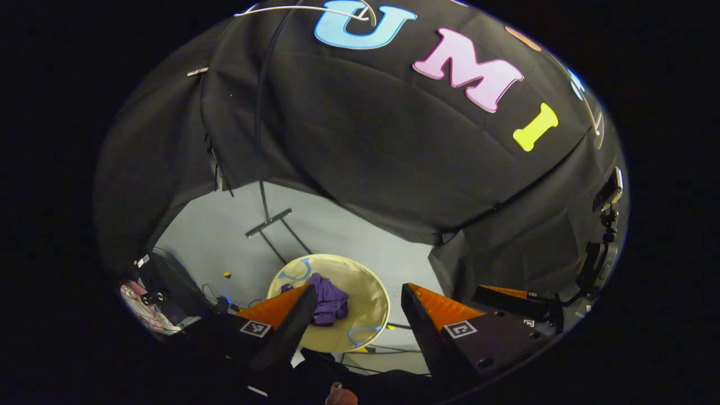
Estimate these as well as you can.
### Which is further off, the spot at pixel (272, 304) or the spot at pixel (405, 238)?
the spot at pixel (405, 238)

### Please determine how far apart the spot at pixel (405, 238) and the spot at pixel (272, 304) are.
approximately 75.9 cm

